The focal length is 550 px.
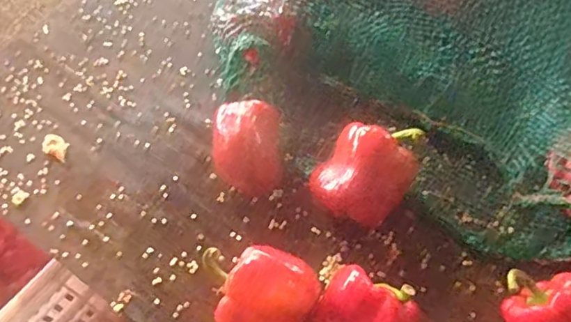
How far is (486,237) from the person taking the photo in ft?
1.681

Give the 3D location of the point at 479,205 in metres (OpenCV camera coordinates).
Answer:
(0.189, 0.043, 0.533)

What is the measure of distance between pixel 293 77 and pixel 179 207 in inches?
7.02

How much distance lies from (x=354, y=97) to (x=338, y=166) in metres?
0.118

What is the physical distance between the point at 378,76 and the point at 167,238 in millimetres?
273

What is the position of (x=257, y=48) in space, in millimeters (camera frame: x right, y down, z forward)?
(-28, -114, 556)

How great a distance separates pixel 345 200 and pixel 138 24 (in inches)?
13.60

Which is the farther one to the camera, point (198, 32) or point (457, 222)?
point (198, 32)

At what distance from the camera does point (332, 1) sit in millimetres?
593

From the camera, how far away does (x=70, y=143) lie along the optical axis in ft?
1.866

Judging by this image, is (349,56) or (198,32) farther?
(198,32)

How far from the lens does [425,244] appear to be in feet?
1.692

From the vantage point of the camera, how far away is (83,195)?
1.774 feet

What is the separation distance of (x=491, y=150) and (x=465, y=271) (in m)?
0.129

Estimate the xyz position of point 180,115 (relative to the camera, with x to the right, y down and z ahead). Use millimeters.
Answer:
(-113, -49, 586)

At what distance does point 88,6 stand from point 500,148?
501 mm

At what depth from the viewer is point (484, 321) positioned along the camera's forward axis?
48.4cm

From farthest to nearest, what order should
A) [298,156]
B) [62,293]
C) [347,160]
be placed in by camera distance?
[62,293] > [298,156] > [347,160]

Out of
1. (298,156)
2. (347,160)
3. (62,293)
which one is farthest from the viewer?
(62,293)

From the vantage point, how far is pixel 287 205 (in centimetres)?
53.6

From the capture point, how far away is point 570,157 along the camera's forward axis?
503 mm

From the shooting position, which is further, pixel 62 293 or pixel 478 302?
pixel 62 293

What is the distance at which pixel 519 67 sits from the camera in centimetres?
56.4
